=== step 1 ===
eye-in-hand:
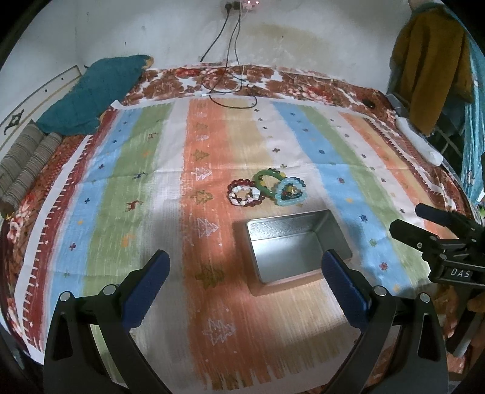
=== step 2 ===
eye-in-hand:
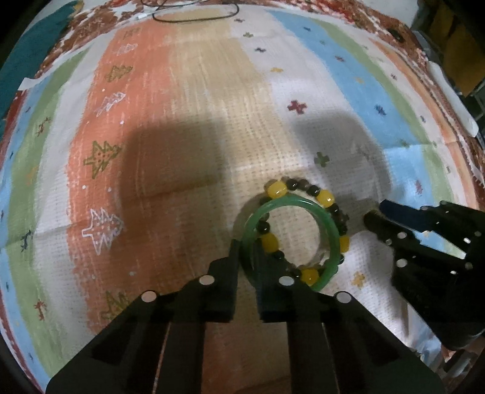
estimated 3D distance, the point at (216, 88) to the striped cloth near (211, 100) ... 0.018 m
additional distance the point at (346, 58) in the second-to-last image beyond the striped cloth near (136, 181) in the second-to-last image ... 0.445 m
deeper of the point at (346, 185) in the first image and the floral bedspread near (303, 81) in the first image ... the floral bedspread near (303, 81) in the first image
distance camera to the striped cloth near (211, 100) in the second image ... 0.154 m
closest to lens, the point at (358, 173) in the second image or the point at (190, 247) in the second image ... the point at (190, 247) in the second image
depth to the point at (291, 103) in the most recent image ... 0.163 m
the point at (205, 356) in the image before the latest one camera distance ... 0.174 m
